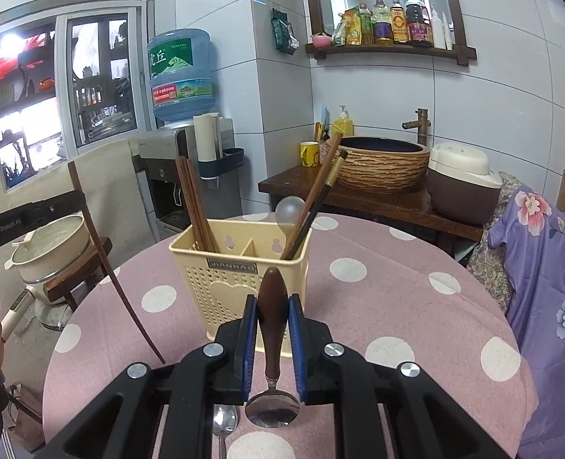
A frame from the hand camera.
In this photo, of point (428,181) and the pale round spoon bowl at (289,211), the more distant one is point (428,181).
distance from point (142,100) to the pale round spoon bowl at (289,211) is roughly 43.6 in
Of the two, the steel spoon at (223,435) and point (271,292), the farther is the steel spoon at (223,435).
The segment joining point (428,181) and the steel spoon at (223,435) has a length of 29.0 in.
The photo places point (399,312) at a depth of 13.4 in.
